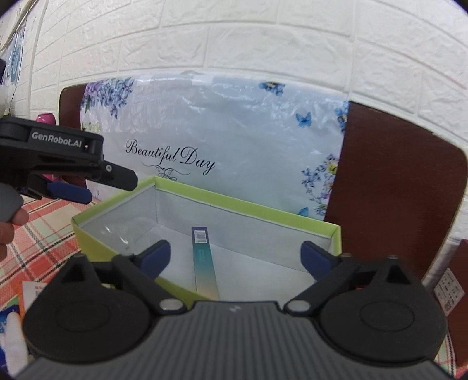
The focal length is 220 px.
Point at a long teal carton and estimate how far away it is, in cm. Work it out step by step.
Pixel: (205, 263)
Edge pixels: (193, 265), (212, 262)
Apparent span = √((212 - 193)² + (265 - 262)²) = 19 px
Real span ≈ 2.2 cm
Distance = focal length × real span / apparent span = 220 × 2.2 / 19 = 25.5 cm
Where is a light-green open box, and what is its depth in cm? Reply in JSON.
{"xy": [243, 205], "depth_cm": 27.9}
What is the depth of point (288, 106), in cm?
23.5
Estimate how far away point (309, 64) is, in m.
0.228
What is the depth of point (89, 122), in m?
0.353
